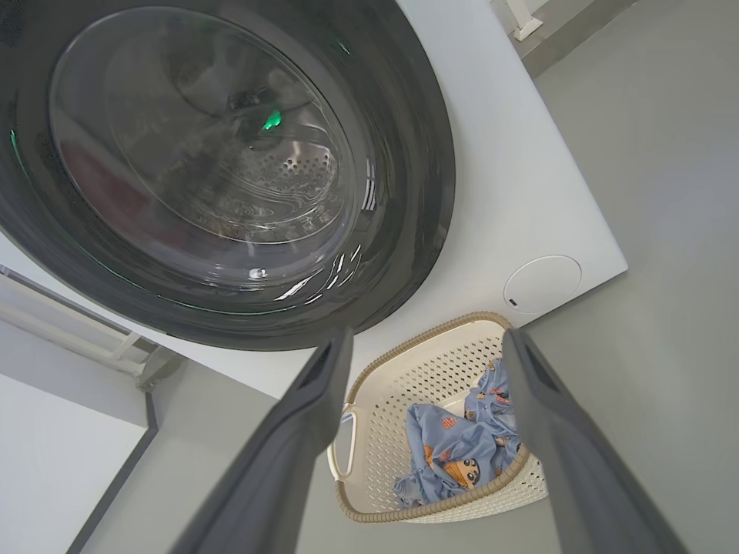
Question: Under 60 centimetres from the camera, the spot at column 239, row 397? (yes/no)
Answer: no

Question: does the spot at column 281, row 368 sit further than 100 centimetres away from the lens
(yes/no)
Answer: no

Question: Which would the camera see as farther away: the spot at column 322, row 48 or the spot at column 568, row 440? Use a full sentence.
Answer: Of the spot at column 322, row 48 and the spot at column 568, row 440, the more distant from the viewpoint is the spot at column 322, row 48.

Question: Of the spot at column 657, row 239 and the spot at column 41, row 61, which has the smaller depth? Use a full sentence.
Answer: The spot at column 657, row 239 and the spot at column 41, row 61 differ in depth, and the closer of them is the spot at column 41, row 61.

